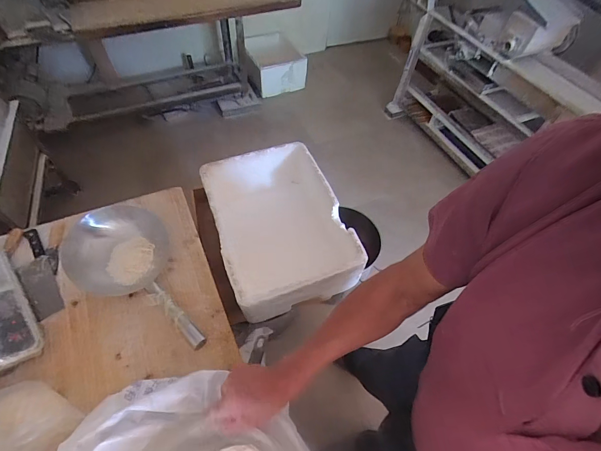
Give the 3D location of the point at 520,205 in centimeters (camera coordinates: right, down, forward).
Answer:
(17.4, -1.6, 25.2)

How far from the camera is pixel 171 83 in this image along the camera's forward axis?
229.8 cm

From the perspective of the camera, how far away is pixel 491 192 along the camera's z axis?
0.914ft

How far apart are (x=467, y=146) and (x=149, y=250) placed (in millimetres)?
2050

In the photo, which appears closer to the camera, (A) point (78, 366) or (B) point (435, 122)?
(A) point (78, 366)

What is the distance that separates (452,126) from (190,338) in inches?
87.74

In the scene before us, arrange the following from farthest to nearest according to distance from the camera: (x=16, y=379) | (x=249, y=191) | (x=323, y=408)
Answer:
(x=323, y=408) > (x=249, y=191) > (x=16, y=379)

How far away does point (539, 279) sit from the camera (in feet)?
0.78

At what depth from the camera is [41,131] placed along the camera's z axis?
1.74 meters

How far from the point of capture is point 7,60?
1631 millimetres

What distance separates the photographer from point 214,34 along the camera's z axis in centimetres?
196.9

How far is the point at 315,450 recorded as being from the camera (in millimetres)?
1179

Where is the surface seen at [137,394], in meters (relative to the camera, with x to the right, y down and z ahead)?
(-0.328, 0.339, 0.642)

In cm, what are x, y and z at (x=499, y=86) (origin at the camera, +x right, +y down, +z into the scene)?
(116.3, -81.6, 186.9)

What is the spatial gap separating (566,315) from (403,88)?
260.4 centimetres

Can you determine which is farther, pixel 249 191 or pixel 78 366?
pixel 249 191

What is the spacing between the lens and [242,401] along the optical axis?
466mm

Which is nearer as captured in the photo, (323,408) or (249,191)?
(249,191)

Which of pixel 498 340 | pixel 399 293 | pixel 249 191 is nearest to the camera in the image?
pixel 498 340

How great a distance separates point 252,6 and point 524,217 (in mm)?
2335

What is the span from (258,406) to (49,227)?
783 mm

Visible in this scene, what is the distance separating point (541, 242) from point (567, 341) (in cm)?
7.0

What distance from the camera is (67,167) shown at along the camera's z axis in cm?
179.0
